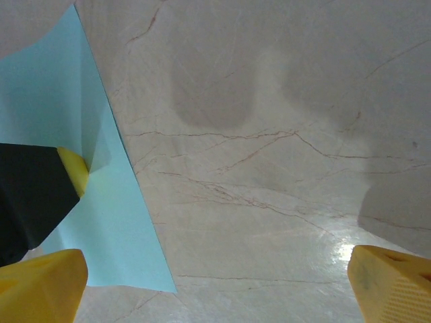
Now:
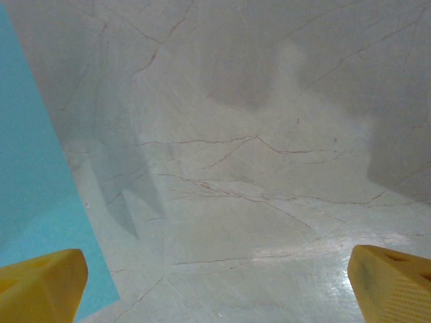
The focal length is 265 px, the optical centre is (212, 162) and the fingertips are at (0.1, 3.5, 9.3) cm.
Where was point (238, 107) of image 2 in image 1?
[271, 92]
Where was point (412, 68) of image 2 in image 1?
out of view
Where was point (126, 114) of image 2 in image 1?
[118, 95]
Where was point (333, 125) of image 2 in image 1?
[414, 123]
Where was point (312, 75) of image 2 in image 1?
[389, 50]
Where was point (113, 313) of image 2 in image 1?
[109, 316]
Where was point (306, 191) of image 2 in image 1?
[360, 208]
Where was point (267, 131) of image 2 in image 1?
[310, 127]
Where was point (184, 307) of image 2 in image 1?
[189, 321]
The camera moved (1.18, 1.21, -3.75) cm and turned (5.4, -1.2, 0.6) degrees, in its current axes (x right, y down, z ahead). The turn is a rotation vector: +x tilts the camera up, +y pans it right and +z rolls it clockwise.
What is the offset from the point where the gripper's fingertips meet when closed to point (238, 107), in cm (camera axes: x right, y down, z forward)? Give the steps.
Match in image 1: (271, 92)
Lens distortion: small
Without the rotation = (271, 92) rotated by (-5.4, 1.2, -0.6) degrees = (275, 117)
Disparity in x = 275 - 238 = 37 px
Pixels from centre = 275 - 212 = 63 px
Depth = (focal length · move right - pixels from centre · move ahead) / disparity = (265 · 1.18 - 63 · (-3.75)) / 37 = (312.7 - (-236.25)) / 37 = 548.95 / 37 = 14.8 cm
Right of the camera = (x - centre x) · depth / focal length = (238 - 212) · 14.8 / 265 = 1.5 cm
Down from the camera = (y - centre y) · depth / focal length = (107 - 162) · 14.8 / 265 = -3.1 cm
From the fingertips = (right, down, depth) - fingertips = (1.5, -3.1, 14.8) - (0.1, 3.5, 9.3) = (1.4, -6.6, 5.5) cm
Would closing now pinch that exact spot? no
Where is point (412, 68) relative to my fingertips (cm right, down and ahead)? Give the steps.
Match in image 1: out of view, so can't triangulate
Estimated depth ≈ 10.5 cm
Right of the camera = (x - centre x) · depth / focal length = (412 - 212) · 10.5 / 265 = 7.9 cm
Down from the camera = (y - centre y) · depth / focal length = (68 - 162) · 10.5 / 265 = -3.7 cm
From the fingertips = (right, down, depth) - fingertips = (7.9, -3.7, 10.5) - (0.1, 3.5, 9.3) = (7.8, -7.2, 1.2) cm
Would closing now pinch that exact spot? no
